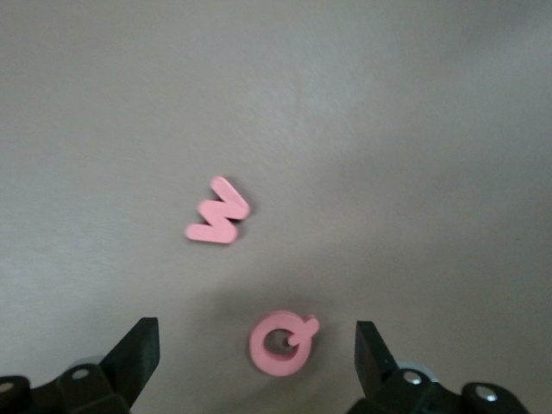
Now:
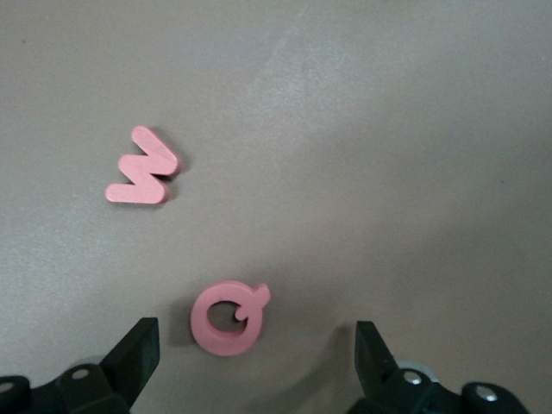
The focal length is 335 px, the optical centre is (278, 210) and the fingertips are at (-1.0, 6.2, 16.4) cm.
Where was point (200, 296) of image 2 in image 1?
[259, 323]
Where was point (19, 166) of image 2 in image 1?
[117, 207]
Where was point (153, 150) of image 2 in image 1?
[229, 198]
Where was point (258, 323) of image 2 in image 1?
[307, 349]
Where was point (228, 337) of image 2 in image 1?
[281, 360]
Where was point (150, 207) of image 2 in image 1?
[223, 245]
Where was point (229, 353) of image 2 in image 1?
[282, 373]
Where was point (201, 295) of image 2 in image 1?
[259, 322]
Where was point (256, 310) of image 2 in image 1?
[306, 338]
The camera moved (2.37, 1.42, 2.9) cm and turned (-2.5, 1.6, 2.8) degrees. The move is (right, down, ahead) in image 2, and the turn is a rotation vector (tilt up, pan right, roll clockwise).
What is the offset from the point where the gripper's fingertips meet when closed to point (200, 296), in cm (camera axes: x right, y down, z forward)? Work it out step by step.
Match in image 1: (259, 323)
Lens distortion: small
Without the rotation = (259, 323) rotated by (2.5, -1.6, -2.8) degrees = (255, 308)
Parallax in x = 255 - 200 = 55 px
Pixels from centre = 255 - 278 = -23 px
Depth = (focal length * move right - pixels from centre * move ahead) / parallax = (335 * 2.37 - (-23) * 2.9) / 55 = (793.95 - (-66.7)) / 55 = 860.65 / 55 = 15.6 cm
Right of the camera = (x - centre x) * depth / focal length = (200 - 278) * 15.6 / 335 = -3.6 cm
Down from the camera = (y - centre y) * depth / focal length = (296 - 210) * 15.6 / 335 = 4.0 cm
Offset = (right, down, depth) - fingertips = (-3.6, 4.0, 15.6) - (-1.0, 6.2, 16.4) = (-2.6, -2.2, -0.8) cm
Would closing now pinch that exact spot? no
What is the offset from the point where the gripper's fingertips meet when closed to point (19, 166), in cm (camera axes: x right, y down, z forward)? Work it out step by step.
Match in image 1: (117, 207)
Lens distortion: small
Without the rotation = (117, 207) rotated by (2.5, -1.6, -2.8) degrees = (105, 200)
Parallax in x = 105 - 19 = 86 px
Pixels from centre = 105 - 278 = -173 px
Depth = (focal length * move right - pixels from centre * move ahead) / parallax = (335 * 2.37 - (-173) * 2.9) / 86 = (793.95 - (-501.7)) / 86 = 1295.65 / 86 = 15.1 cm
Right of the camera = (x - centre x) * depth / focal length = (19 - 278) * 15.1 / 335 = -11.7 cm
Down from the camera = (y - centre y) * depth / focal length = (166 - 210) * 15.1 / 335 = -2.0 cm
Offset = (right, down, depth) - fingertips = (-11.7, -2.0, 15.1) - (-1.0, 6.2, 16.4) = (-10.7, -8.2, -1.3) cm
Would closing now pinch that exact spot? no
